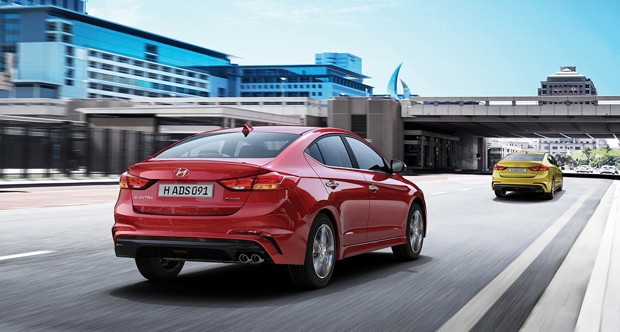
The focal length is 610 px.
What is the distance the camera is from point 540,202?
56.9 feet

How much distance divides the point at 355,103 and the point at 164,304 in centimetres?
4895

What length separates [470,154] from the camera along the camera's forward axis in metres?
77.0

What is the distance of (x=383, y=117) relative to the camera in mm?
52000

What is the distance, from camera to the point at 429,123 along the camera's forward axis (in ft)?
189

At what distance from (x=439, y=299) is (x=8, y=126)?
80.9 feet

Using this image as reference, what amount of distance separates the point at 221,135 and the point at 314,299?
1815mm

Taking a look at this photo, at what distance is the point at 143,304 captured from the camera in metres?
4.67

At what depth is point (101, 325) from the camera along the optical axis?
4.02m

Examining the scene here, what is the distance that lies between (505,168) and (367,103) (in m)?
34.6

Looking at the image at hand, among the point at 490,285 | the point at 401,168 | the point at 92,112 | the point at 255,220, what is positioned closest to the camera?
the point at 255,220

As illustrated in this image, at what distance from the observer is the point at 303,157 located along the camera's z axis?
205 inches

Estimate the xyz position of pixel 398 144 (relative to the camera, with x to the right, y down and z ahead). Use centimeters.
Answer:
(788, -195, 5456)

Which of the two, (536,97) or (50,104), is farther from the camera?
(50,104)

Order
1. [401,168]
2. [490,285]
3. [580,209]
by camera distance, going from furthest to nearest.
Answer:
[580,209] → [401,168] → [490,285]

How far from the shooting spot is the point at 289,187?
4.80 metres

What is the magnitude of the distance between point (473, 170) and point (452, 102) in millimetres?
28605

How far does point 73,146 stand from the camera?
28.1 metres

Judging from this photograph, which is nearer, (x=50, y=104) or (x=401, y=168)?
(x=401, y=168)

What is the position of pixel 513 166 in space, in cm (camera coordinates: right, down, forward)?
(608, 2, 1820)

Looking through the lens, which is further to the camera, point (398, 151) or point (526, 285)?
point (398, 151)

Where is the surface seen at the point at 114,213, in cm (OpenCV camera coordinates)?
(-165, 40, 516)

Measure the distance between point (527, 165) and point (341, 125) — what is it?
116 feet
